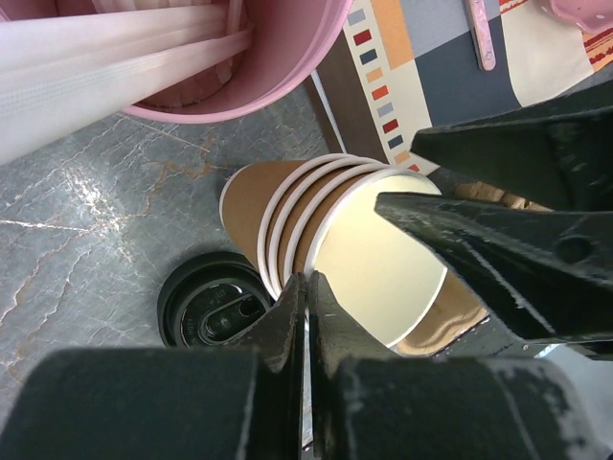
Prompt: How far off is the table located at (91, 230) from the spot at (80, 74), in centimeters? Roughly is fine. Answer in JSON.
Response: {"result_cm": 20}

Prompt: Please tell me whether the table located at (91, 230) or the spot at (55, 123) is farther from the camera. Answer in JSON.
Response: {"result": "table located at (91, 230)"}

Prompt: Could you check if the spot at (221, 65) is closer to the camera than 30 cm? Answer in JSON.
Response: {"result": true}

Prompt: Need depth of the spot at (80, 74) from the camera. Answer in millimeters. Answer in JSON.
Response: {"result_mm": 74}

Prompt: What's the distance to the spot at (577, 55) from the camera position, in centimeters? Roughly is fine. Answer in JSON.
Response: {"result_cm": 36}

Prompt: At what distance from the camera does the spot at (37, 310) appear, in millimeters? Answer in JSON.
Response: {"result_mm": 248}

